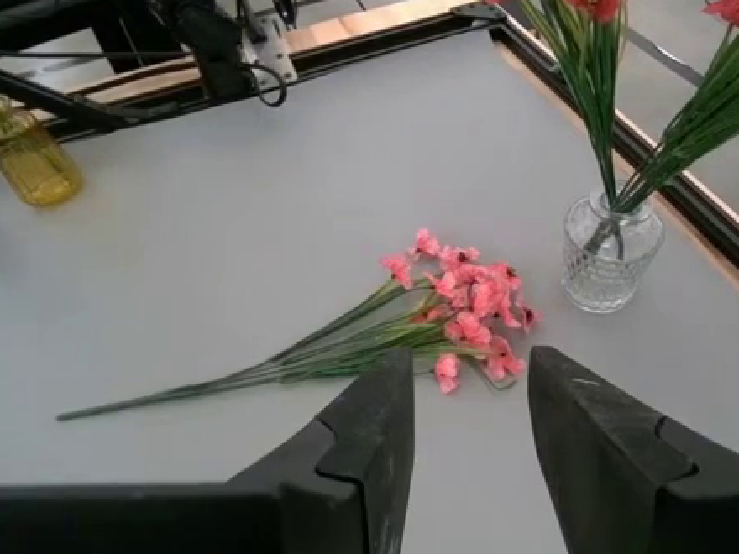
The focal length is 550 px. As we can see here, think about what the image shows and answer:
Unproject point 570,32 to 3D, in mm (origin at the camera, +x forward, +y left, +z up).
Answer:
(310, -119, 145)

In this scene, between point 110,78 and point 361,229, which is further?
point 110,78

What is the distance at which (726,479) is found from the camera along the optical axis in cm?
5.3

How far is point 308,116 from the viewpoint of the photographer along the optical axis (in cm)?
70.2

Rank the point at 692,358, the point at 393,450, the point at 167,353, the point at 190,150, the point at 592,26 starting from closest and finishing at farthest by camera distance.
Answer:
1. the point at 393,450
2. the point at 592,26
3. the point at 692,358
4. the point at 167,353
5. the point at 190,150

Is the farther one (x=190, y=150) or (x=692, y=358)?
(x=190, y=150)

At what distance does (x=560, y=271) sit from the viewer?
482 mm

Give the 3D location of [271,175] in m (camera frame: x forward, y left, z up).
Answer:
(0.630, 0.110, 0.116)

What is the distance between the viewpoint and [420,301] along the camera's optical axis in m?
0.470

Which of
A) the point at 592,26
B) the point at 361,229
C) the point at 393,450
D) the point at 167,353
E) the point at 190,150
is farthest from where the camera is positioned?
the point at 190,150

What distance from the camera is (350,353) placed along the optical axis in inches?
17.51

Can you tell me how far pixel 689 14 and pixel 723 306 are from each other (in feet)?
9.270

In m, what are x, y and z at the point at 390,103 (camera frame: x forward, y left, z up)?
(0.697, -0.029, 0.223)

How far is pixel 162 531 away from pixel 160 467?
0.421 meters

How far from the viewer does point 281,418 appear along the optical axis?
42.4 centimetres

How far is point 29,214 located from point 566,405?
0.701m

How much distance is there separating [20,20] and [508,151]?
2.660 ft

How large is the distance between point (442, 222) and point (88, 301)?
349mm

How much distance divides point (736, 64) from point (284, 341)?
37.5cm

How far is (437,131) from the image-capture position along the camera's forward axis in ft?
2.111

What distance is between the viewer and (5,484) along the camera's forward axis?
1.389ft

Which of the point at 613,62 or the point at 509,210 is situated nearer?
the point at 613,62

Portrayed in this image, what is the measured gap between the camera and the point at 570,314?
0.449 m
